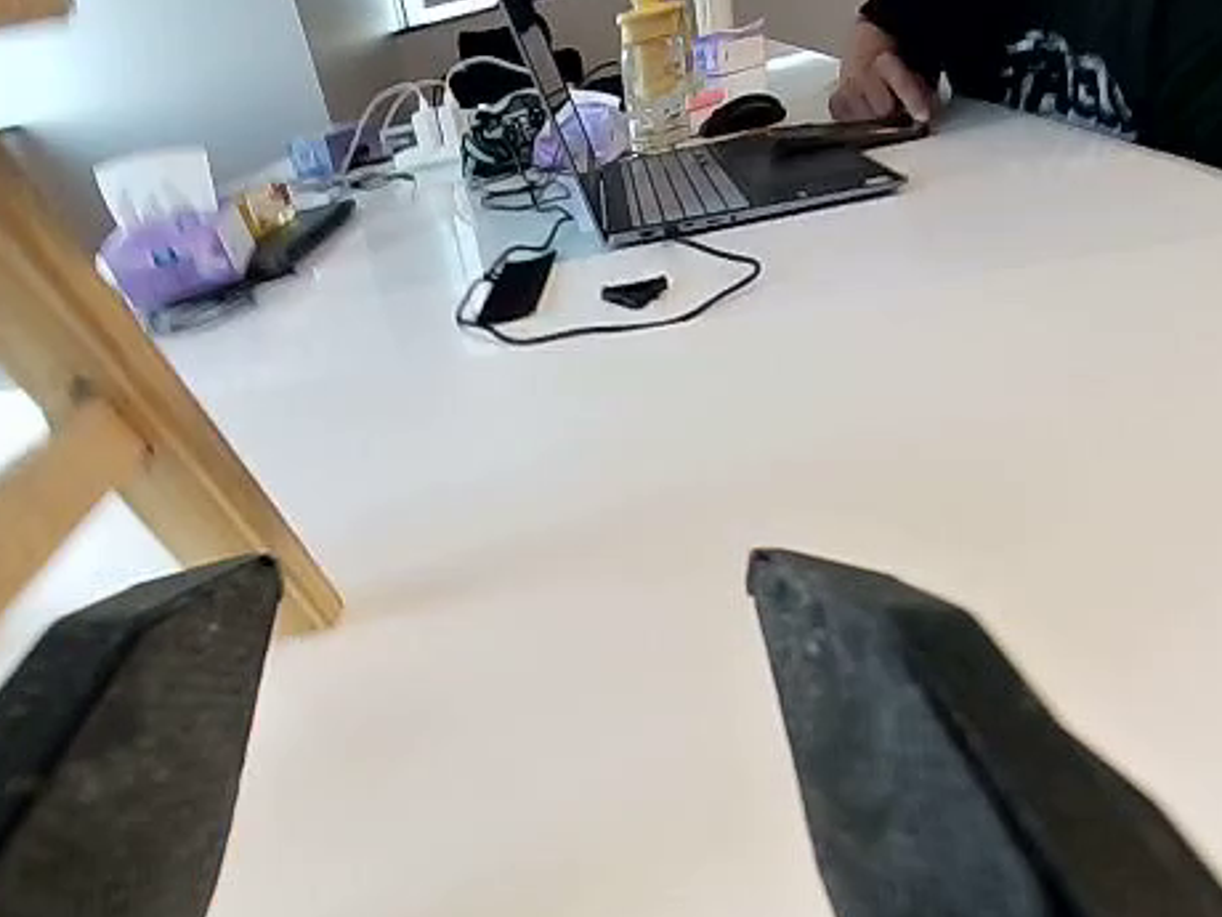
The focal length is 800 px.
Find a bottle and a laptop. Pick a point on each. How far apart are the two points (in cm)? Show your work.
Bottle: at (654, 30), depth ≈ 88.6 cm
Laptop: at (731, 182), depth ≈ 75.3 cm
Offset across the image ≈ 22.9 cm
Depth offset = 88.6 - 75.3 = 13.3 cm
Straight-line distance = sqrt(offset across the image^2 + depth offset^2) = sqrt(22.9^2 + 13.3^2) = 26.5 cm
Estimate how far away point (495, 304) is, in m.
0.605
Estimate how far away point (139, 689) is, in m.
0.070
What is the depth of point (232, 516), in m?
0.273
